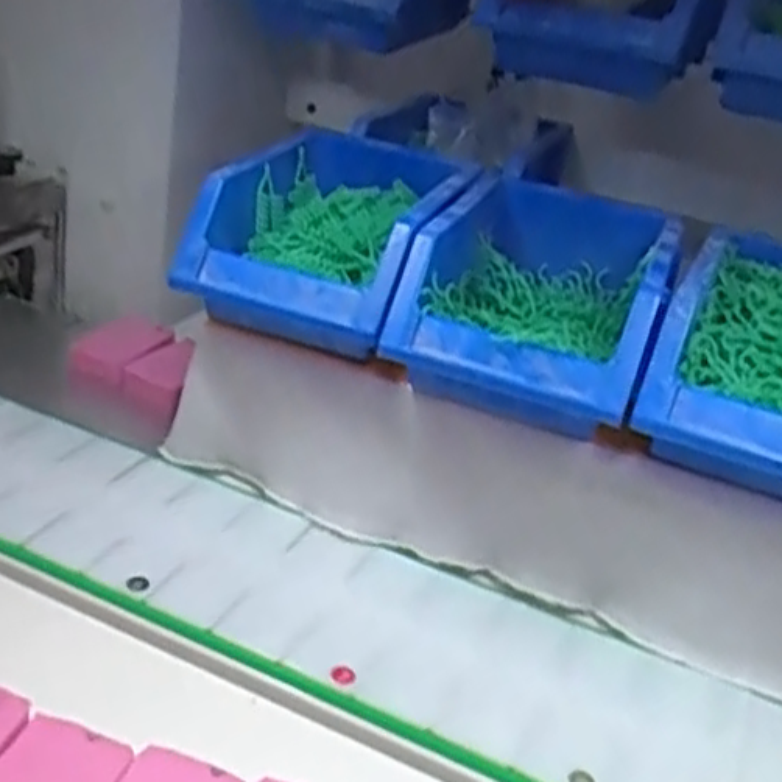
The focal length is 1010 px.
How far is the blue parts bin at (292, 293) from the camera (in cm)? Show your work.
Endpoints: (169, 284), (478, 170)
Real span ~ 20.1 cm
Apparent span = sqrt((478 - 169)**2 + (284 - 170)**2) = 329 px
Distance from the camera = focal length * real span / apparent span = 1010 * 20.1 / 329 = 61.7 cm
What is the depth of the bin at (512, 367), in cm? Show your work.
Endpoints: (405, 264), (651, 336)
Real span ~ 14.4 cm
Apparent span = sqrt((651 - 405)**2 + (336 - 264)**2) = 256 px
Distance from the camera = focal length * real span / apparent span = 1010 * 14.4 / 256 = 56.8 cm
